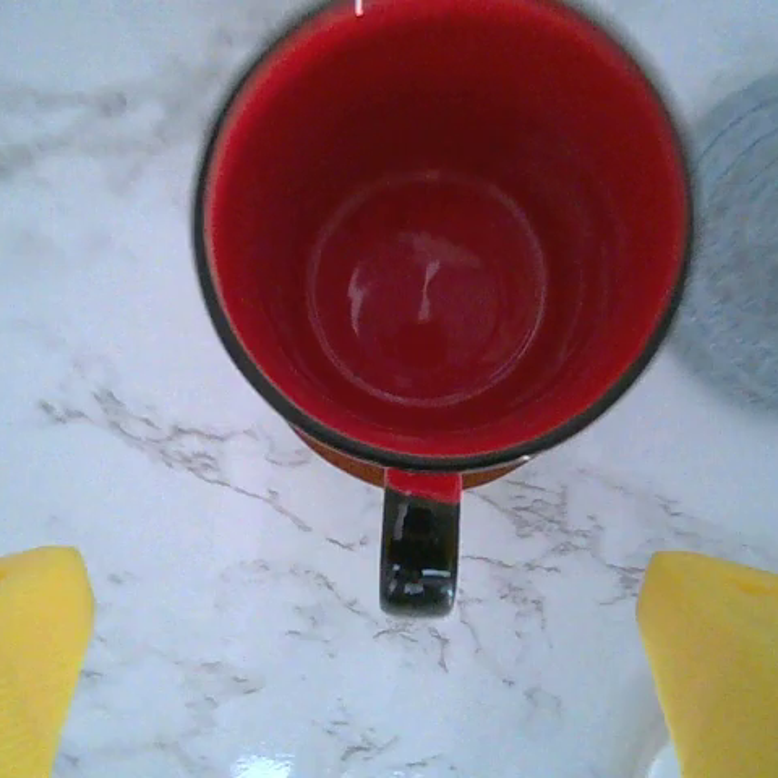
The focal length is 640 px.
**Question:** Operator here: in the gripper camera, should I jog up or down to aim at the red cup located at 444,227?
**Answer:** up

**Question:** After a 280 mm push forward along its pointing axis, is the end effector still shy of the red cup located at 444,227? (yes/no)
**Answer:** no

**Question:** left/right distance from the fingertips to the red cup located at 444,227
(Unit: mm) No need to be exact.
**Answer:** right: 23 mm

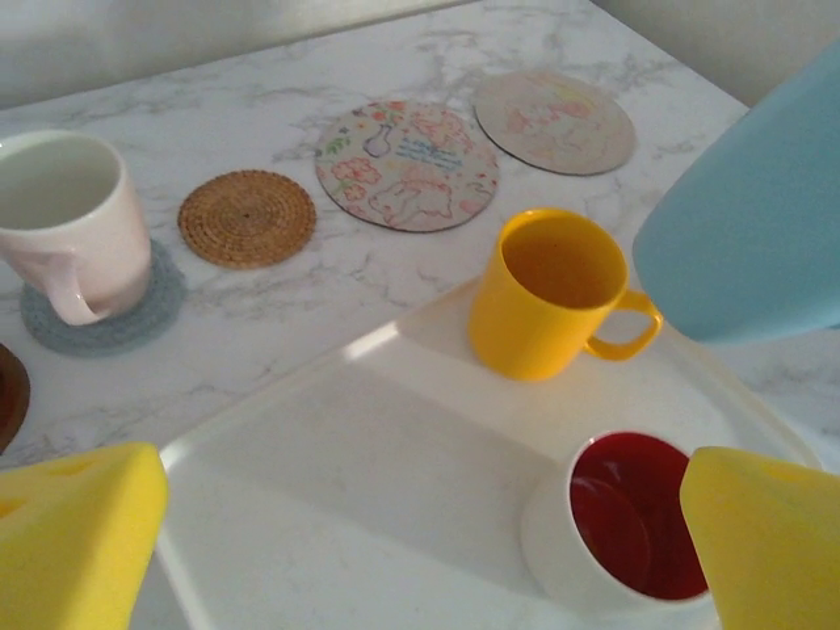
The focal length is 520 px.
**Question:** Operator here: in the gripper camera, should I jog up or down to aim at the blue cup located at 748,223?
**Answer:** up

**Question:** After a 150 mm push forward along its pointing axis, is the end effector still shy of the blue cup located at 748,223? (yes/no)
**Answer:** no

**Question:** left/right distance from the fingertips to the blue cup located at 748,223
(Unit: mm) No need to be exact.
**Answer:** right: 105 mm

